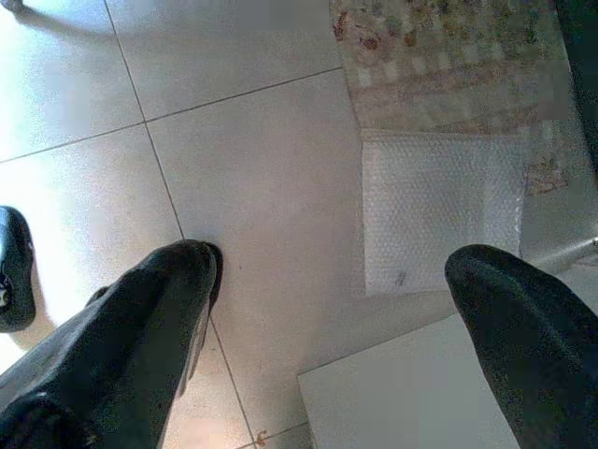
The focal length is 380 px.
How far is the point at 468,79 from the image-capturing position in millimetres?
659

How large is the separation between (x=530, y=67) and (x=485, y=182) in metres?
0.223

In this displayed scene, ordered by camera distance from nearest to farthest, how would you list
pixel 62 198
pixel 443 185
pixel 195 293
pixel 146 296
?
pixel 146 296, pixel 195 293, pixel 62 198, pixel 443 185

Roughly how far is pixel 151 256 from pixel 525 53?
79.3cm

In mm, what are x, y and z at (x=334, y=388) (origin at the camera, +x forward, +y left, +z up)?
(589, -54, -262)

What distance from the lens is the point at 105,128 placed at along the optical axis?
1.935ft

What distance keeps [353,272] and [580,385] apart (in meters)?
0.600

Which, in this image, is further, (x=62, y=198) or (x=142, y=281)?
(x=62, y=198)

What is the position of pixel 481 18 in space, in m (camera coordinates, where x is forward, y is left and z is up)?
(0.656, -0.317, 0.354)

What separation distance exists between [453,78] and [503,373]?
67.8 cm

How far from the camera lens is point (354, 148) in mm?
641

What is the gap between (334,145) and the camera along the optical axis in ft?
2.090

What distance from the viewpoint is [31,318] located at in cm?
59.0

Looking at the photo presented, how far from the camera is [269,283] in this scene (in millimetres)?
643

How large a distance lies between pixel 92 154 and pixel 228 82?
24.2 cm

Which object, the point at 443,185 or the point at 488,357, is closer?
the point at 488,357

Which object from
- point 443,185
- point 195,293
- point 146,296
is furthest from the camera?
point 443,185

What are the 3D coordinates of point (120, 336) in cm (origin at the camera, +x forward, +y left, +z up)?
(6.2, 3.0, -1.9)

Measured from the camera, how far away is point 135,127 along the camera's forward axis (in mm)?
595

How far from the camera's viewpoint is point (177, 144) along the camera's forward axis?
605mm

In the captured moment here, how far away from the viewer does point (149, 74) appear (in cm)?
59.2

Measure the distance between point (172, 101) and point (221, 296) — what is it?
32.7cm

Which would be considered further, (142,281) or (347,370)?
(347,370)
